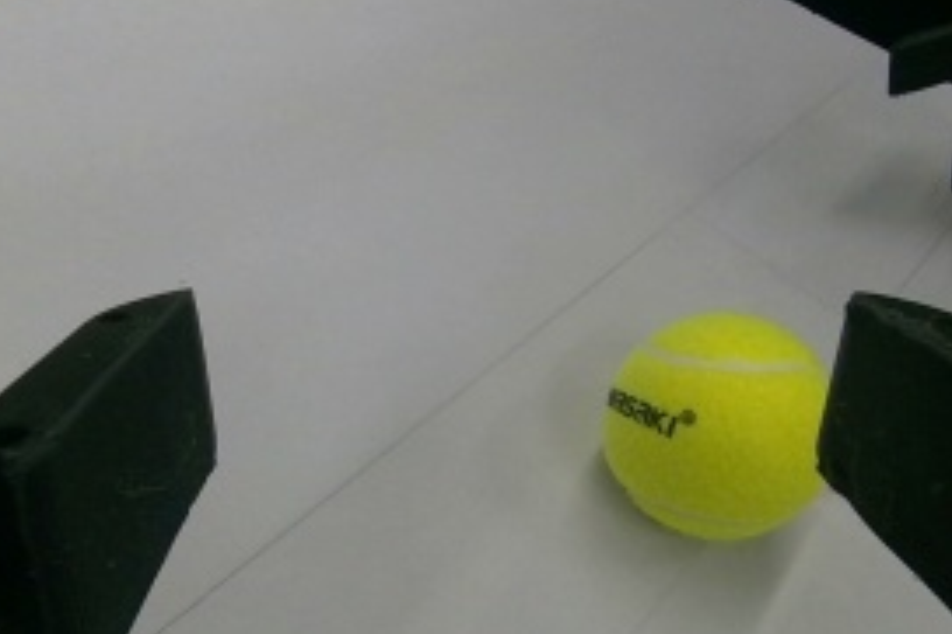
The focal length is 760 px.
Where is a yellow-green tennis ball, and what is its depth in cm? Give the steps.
Pixel: (712, 415)
Edges: (715, 313), (715, 537)
Size in pixels = 537 - 313 = 224 px
Physical size ~ 6.3 cm
Depth = focal length * physical size / size in pixels = 760 * 6.3 / 224 = 21.4 cm
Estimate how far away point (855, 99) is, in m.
0.439
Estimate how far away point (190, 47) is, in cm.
35.0
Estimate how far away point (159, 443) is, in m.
0.087
